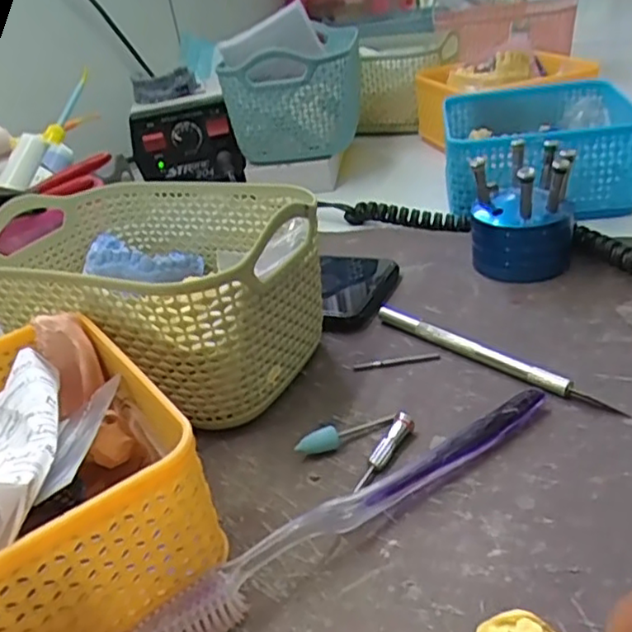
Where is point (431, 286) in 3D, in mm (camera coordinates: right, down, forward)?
(71, -18, 395)

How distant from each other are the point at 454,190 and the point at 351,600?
1.024 ft

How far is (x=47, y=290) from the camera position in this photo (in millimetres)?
290

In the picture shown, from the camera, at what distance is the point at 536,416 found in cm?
28.0

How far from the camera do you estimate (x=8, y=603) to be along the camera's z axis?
180 millimetres

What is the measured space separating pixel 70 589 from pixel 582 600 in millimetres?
158

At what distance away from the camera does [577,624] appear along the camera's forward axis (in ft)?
0.652

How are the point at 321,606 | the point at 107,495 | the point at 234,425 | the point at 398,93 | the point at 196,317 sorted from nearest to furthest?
the point at 107,495
the point at 321,606
the point at 196,317
the point at 234,425
the point at 398,93

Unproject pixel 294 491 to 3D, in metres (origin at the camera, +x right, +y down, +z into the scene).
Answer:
(-0.009, 0.072, 0.265)

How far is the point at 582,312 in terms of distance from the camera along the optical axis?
34.4cm

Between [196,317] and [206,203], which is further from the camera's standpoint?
[206,203]

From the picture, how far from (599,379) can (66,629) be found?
9.37 inches

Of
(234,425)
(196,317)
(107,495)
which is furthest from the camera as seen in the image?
(234,425)

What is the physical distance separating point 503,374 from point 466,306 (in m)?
0.067

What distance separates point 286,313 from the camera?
0.297 meters

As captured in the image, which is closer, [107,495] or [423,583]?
[107,495]

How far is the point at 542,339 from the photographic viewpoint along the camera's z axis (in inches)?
12.83

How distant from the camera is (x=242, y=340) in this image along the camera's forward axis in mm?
274

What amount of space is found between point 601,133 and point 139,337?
316 millimetres

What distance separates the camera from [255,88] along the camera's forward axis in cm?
52.0

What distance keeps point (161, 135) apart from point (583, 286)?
39.3cm

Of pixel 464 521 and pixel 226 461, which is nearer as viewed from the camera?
pixel 464 521

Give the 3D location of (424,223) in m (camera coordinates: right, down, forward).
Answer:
(0.078, -0.067, 0.465)
